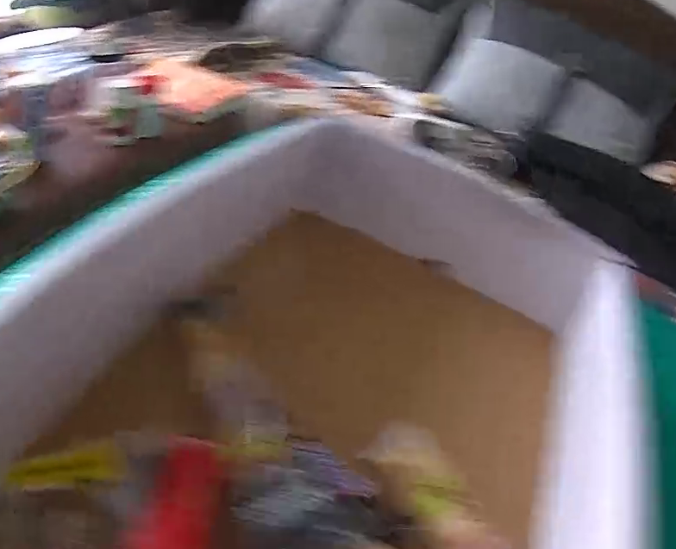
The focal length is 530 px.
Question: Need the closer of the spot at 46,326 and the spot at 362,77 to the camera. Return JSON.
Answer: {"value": "spot at 46,326"}

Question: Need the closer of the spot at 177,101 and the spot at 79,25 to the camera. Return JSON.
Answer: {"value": "spot at 177,101"}

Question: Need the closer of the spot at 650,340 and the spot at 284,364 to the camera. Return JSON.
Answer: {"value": "spot at 284,364"}

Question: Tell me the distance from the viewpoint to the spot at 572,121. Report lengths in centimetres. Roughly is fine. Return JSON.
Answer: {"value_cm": 120}

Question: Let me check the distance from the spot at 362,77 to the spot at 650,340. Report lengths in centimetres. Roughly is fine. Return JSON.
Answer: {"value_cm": 100}

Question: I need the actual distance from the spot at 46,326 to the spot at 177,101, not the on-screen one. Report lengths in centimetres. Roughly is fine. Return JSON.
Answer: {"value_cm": 68}

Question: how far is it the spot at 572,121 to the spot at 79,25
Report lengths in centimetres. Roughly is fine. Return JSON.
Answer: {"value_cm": 125}

